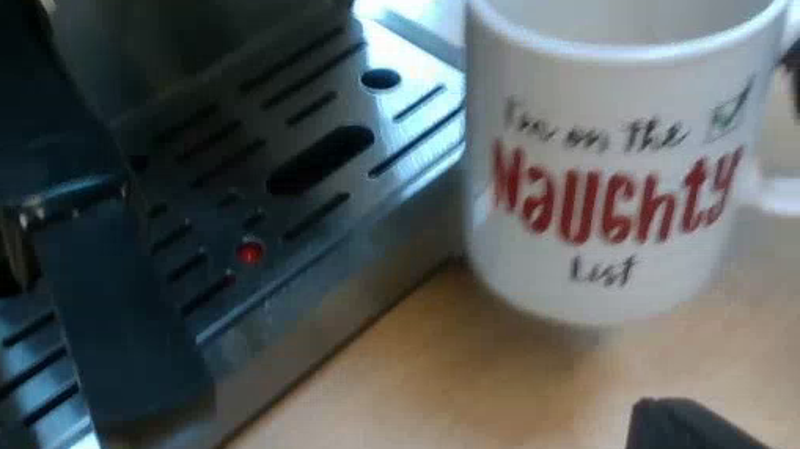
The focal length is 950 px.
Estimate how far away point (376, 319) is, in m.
0.41
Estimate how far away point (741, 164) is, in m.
0.27
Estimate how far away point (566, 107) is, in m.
0.24
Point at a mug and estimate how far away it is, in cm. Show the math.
Pixel: (612, 118)
Edges: (468, 105), (761, 116)
Span in the image = √((761 − 468)² + (116 − 105)²) = 293 px
Physical span ≈ 7.6 cm
Depth = focal length × physical span / span in the image = 950 × 7.6 / 293 = 24.6 cm
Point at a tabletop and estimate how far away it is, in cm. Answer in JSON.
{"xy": [423, 434], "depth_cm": 37.0}
